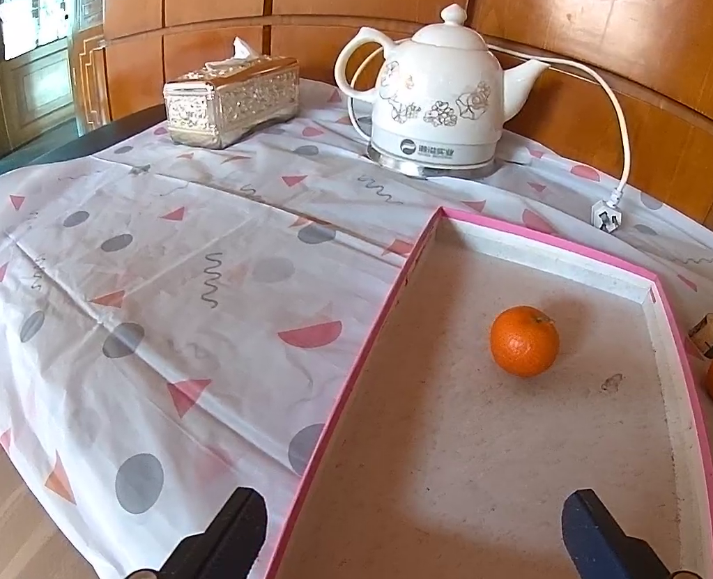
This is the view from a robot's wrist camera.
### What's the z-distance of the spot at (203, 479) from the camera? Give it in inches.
approx. 6.9 inches

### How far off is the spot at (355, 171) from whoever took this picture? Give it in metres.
approx. 0.452 metres

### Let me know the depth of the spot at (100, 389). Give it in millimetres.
approx. 216 millimetres

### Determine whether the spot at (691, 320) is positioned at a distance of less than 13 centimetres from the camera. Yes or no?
no

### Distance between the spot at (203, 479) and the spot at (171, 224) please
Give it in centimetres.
approx. 26.1 centimetres

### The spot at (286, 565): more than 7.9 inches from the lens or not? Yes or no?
no

